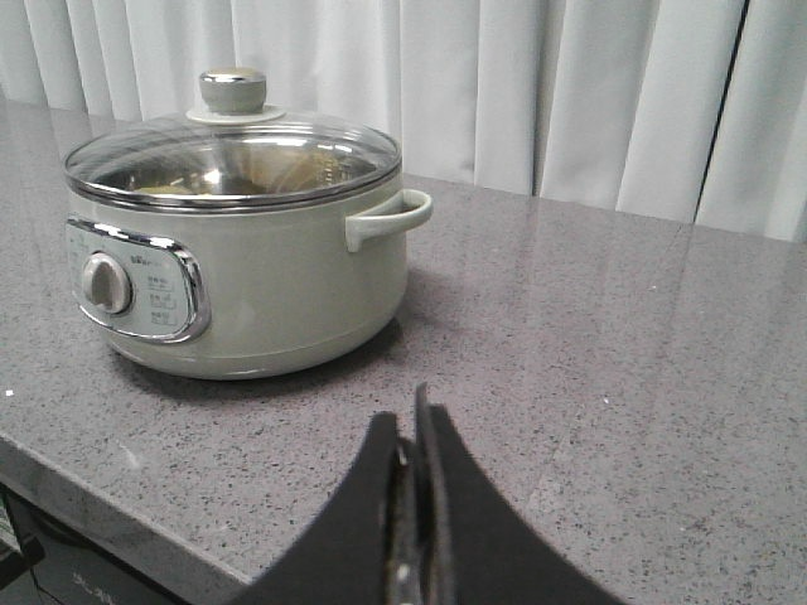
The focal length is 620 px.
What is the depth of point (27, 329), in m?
0.501
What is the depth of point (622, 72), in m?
0.723
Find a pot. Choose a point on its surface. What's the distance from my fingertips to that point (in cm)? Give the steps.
Where the fingertips would meet: pixel (415, 458), depth ≈ 11.7 cm
Pot: pixel (240, 226), depth ≈ 36.5 cm
Ahead = object depth - fingertip depth = 36.5 - 11.7 = 24.8 cm
Right of the fingertips ≈ -9.7 cm
Down from the fingertips ≈ -6.8 cm
Total distance = sqrt(ahead^2 + right^2 + down^2) = sqrt(24.8^2 + (-9.7)^2 + (-6.8)^2) = 27.5 cm
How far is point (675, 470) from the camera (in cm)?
36.7
